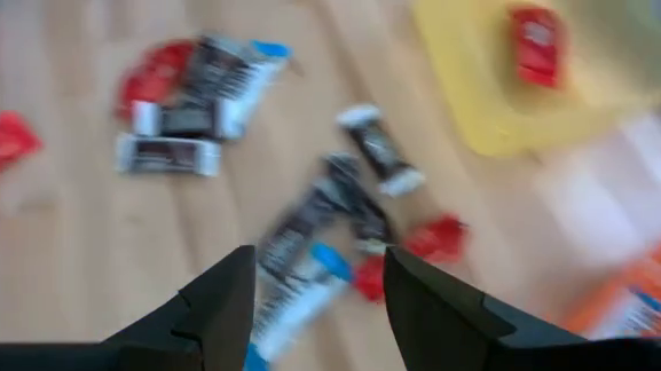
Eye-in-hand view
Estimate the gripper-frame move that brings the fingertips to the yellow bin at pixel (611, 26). Right by 22.7 centimeters / up by 8.3 centimeters / forward by 21.0 centimeters
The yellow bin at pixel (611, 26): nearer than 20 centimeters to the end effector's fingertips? No
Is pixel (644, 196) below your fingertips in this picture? No
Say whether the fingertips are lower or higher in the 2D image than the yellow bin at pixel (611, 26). Lower
